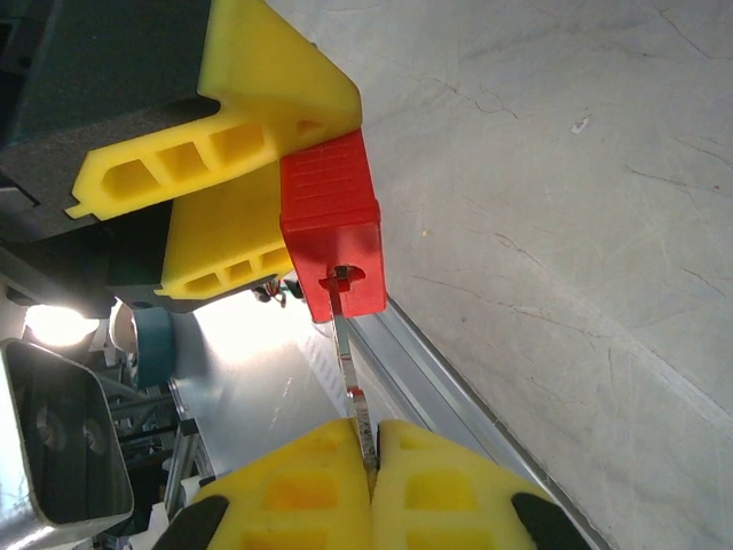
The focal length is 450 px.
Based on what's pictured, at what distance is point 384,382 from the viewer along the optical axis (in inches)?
14.05

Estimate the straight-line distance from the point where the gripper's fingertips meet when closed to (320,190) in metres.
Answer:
0.05

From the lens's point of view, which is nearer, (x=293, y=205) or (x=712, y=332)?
(x=293, y=205)

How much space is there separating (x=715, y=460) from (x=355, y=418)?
0.612 ft

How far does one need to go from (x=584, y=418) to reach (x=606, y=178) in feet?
0.40

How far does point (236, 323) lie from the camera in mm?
602

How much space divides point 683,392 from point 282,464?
19.5 cm

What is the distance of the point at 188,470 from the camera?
0.81m

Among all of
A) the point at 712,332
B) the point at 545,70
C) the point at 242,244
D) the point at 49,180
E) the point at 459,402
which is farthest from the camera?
the point at 459,402

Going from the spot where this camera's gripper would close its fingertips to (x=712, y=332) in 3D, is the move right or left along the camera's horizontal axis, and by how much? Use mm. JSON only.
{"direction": "right", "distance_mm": 143}

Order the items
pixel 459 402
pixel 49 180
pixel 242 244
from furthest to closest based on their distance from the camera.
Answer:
pixel 459 402 > pixel 242 244 > pixel 49 180

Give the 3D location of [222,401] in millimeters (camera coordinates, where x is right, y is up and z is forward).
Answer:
(-204, -184, 661)

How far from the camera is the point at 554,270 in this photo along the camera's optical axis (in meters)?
0.24

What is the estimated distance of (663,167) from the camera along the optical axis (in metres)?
0.19

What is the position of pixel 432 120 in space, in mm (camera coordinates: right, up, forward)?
(47, 104, 299)

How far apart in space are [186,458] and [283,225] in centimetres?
83.3

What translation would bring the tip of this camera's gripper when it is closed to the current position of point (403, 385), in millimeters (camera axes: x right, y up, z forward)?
(31, -47, 247)

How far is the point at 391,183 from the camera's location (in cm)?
33.6

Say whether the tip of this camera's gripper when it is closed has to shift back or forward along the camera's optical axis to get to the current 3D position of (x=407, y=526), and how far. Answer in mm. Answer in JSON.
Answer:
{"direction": "back", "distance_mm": 36}

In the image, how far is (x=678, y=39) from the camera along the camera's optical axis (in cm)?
18.6

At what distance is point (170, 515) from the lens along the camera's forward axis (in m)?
0.87

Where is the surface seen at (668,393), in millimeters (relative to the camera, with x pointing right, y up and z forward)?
(136, -52, 198)

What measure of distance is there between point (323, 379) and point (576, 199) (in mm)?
287

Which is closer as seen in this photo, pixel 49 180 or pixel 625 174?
pixel 49 180

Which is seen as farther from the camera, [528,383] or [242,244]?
[528,383]

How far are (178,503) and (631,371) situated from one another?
34.71 inches

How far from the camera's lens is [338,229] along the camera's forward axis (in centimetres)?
9.2
